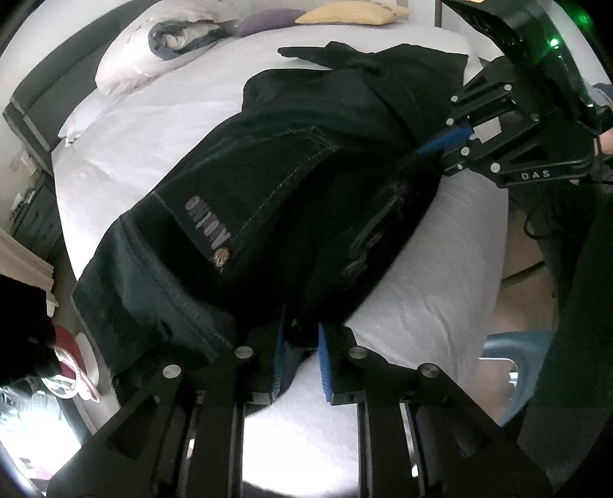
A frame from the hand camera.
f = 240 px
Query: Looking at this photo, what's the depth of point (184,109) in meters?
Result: Estimated at 0.439m.
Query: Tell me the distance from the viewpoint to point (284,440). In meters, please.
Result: 0.150m from the camera.
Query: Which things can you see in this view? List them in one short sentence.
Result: I can see a dark garment on a bed, bedding and cushions at the far end, black gripper jaws, another gripper marked DAS, and part of a blue plastic item on the floor.
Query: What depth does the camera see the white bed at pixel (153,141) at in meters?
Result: I'd say 0.401m.
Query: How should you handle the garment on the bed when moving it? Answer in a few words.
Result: Grip the edges firmly and lift gently.
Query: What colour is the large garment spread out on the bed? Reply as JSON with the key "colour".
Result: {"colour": "black"}
